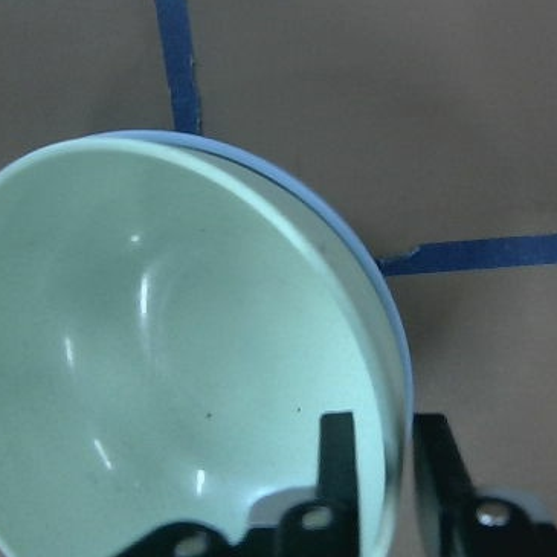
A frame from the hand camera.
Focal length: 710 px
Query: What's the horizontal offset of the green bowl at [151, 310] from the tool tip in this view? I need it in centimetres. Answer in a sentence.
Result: To line the gripper up with the green bowl, it needs to move 7.0 centimeters to the left.
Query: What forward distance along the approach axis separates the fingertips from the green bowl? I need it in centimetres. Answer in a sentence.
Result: For the fingertips to be even with the green bowl, the arm must advance 7.3 centimeters.
